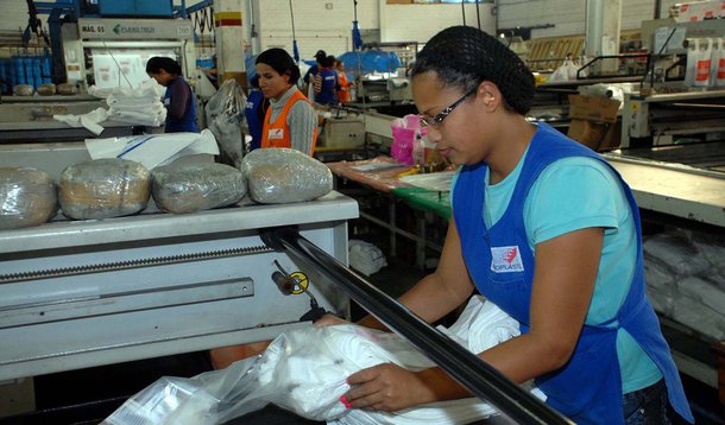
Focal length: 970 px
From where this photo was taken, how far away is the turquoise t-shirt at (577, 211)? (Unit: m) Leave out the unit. 1.92
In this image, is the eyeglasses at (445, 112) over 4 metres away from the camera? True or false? False.
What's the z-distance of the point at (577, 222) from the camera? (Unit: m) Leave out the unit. 1.91
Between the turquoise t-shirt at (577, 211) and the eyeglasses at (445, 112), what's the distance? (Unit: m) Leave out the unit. 0.35
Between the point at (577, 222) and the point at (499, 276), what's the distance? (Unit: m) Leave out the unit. 0.28
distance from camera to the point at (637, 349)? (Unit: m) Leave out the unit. 2.15
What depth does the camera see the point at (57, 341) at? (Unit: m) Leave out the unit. 2.31
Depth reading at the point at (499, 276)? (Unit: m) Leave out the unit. 2.14
